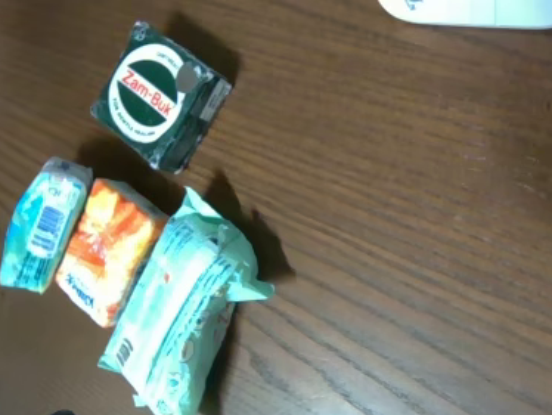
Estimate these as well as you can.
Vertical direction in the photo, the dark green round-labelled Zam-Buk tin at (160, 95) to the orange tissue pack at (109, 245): down.
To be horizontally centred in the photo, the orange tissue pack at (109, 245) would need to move right.
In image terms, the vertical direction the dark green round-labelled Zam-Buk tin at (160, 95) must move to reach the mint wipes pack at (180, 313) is down.
